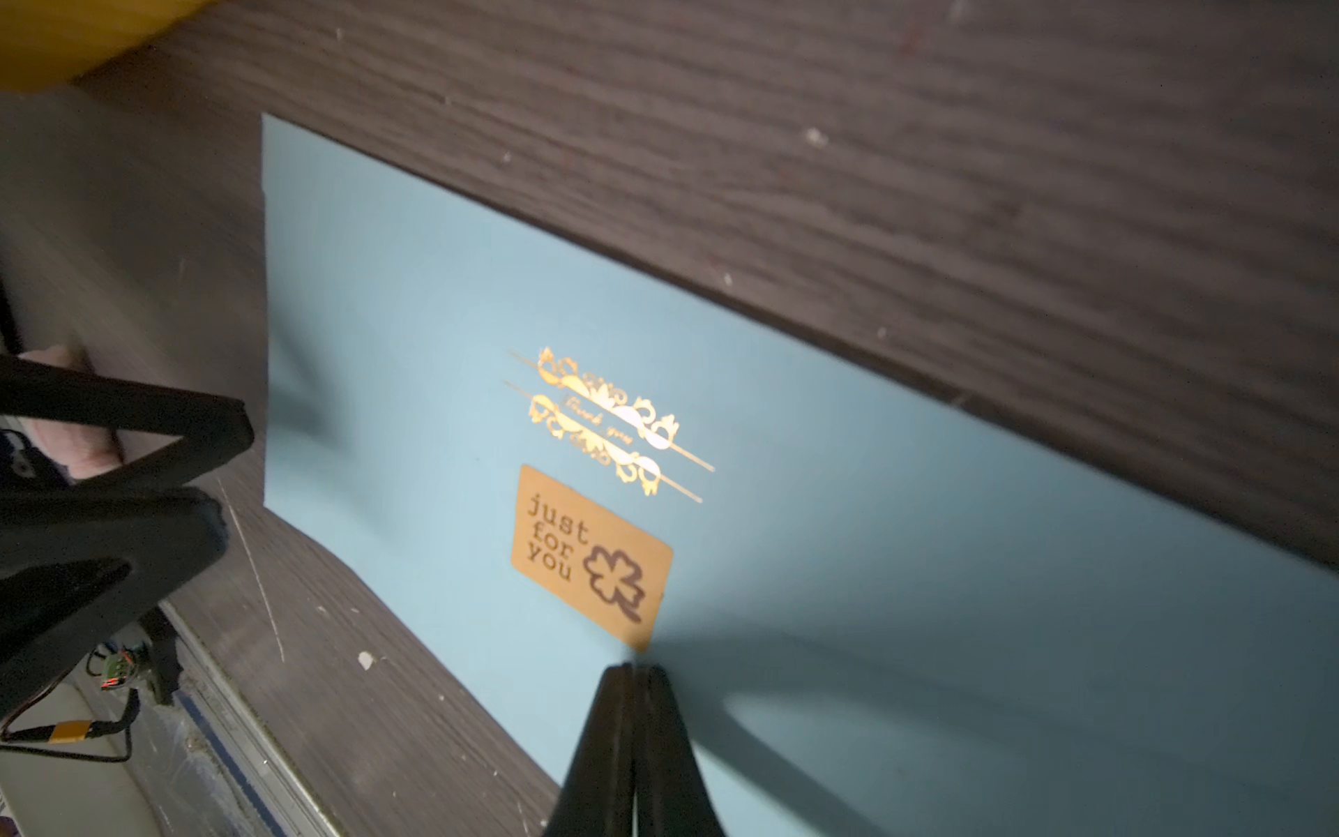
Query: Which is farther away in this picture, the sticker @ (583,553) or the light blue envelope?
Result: the sticker
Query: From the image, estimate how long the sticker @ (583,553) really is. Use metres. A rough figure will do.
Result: ~0.03 metres
